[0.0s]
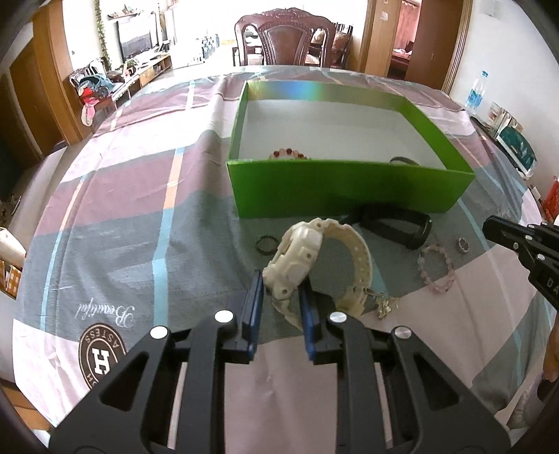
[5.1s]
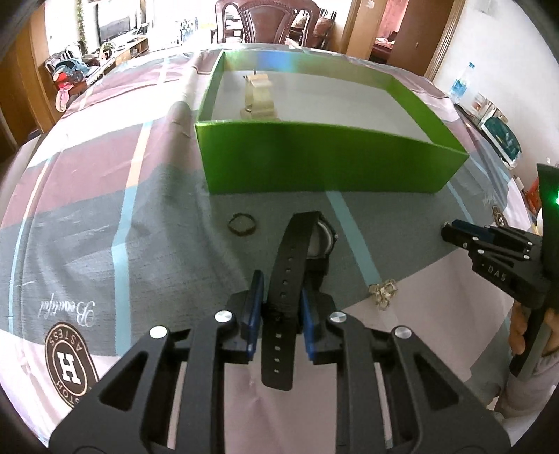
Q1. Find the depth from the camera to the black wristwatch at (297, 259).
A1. 0.109 metres

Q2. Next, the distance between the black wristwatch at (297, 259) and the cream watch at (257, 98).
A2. 0.164 metres

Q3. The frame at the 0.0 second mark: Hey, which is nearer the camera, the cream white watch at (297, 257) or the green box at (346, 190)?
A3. the cream white watch

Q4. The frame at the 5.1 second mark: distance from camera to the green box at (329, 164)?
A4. 0.164 metres

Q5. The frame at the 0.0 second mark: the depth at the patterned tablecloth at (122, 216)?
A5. 0.211 metres

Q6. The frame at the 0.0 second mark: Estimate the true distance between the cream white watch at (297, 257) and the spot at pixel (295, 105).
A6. 0.288 metres

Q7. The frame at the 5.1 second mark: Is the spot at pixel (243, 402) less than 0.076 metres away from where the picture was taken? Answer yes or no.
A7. no

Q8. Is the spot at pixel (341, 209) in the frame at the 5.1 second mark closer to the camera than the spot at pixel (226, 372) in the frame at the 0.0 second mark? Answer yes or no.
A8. no

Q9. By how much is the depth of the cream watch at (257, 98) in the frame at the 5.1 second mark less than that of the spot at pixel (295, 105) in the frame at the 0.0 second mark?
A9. 0.118 metres

